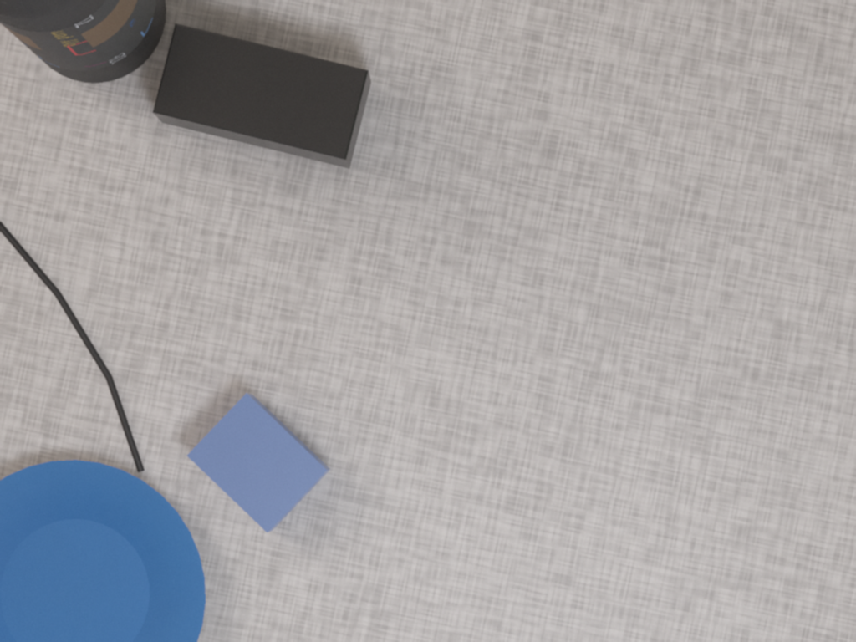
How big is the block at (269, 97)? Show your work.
Real size ≈ 10.4 cm
Edge pixels: (163, 71), (361, 120)
Size in the image = √((361 − 163)² + (120 − 71)²) = 204 px
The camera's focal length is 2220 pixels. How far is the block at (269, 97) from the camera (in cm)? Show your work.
Depth = focal length × real size ÷ size in the image = 2220 × 10.4 ÷ 204 = 113.2 cm
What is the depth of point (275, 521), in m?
1.133
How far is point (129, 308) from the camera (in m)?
1.171
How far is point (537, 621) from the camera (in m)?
1.159
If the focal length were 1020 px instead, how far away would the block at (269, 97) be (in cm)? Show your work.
Depth = focal length × real size ÷ size in the image = 1020 × 10.4 ÷ 204 = 52.0 cm
